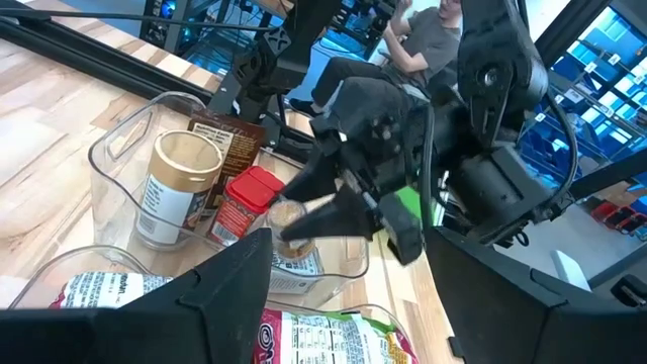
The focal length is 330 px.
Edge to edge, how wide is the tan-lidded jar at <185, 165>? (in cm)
5.3 cm
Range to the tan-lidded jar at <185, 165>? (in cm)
29.0 cm
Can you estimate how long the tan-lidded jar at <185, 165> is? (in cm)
11.9 cm
